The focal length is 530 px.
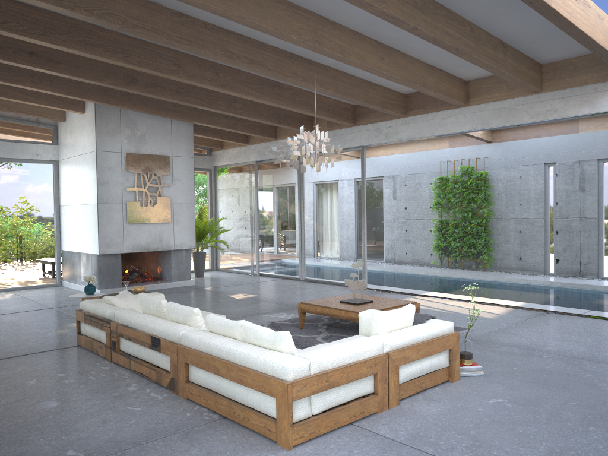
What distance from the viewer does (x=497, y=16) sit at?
5963 mm

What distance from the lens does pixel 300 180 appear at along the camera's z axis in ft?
37.6

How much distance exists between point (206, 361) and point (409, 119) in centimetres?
643

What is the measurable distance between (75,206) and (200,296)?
3.35m

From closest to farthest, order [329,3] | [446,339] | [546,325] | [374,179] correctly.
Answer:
[446,339], [329,3], [546,325], [374,179]

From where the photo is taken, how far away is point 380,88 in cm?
868

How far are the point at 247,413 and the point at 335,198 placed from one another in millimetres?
7443

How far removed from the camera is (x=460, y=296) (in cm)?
906

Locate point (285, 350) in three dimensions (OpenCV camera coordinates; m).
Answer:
(-0.12, 0.84, 3.63)

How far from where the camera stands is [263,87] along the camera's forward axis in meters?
8.54

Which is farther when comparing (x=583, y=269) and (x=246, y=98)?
(x=583, y=269)

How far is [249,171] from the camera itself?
1271 cm

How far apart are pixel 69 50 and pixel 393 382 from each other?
220 inches

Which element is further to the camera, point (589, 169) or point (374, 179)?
point (374, 179)

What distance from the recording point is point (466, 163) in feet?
42.9

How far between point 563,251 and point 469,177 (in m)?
2.75

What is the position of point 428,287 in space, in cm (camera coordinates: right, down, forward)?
(252, 120, 1067)

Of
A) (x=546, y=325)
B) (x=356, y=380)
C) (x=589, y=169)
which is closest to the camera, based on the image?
(x=356, y=380)

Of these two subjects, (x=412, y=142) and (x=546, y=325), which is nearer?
(x=546, y=325)

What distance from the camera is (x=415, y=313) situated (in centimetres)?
481

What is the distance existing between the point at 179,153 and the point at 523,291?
23.9 ft

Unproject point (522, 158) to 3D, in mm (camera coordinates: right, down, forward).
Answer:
(4981, -1593, 12021)

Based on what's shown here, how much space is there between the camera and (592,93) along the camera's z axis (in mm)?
6954
